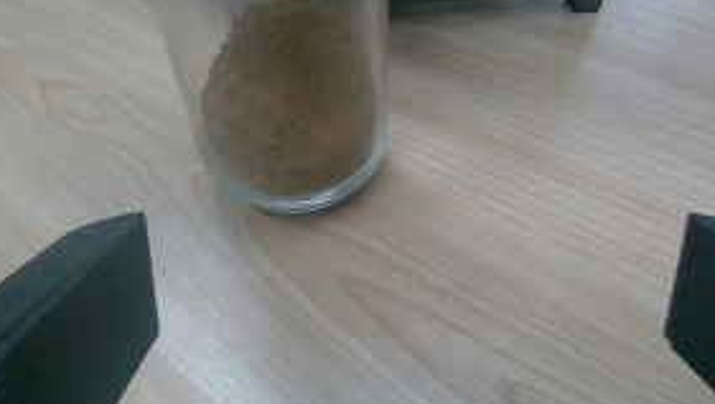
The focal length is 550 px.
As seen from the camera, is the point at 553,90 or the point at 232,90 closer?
the point at 232,90

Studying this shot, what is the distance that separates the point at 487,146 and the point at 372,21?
0.071 m

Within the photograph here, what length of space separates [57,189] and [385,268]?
4.26 inches

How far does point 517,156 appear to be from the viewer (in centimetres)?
17.9

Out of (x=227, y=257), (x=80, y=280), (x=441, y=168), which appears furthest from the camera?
(x=441, y=168)

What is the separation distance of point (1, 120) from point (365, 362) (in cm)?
16.4

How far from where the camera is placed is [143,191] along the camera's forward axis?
172 millimetres

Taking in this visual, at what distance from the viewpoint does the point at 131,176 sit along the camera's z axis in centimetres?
17.8

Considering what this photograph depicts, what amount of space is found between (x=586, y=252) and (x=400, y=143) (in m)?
0.068

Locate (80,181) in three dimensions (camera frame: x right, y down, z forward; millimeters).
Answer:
(-89, -7, 177)

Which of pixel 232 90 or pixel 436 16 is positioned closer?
pixel 232 90

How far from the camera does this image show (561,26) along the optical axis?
235 millimetres

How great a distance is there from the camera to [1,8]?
0.266m

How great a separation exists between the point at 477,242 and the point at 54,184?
0.436ft

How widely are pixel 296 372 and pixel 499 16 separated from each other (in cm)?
18.4

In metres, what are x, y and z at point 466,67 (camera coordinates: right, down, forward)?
(0.043, -0.053, 0.216)

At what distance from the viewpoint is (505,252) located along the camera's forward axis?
0.151 m

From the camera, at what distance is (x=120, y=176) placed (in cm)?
17.8

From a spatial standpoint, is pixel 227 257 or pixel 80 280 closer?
pixel 80 280

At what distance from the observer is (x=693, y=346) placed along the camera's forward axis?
0.088 m

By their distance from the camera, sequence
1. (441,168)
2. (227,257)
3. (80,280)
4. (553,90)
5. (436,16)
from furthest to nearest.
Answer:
(436,16), (553,90), (441,168), (227,257), (80,280)

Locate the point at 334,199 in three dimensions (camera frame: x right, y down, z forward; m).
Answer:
(-0.006, -0.001, 0.154)

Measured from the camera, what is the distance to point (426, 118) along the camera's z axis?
0.637ft
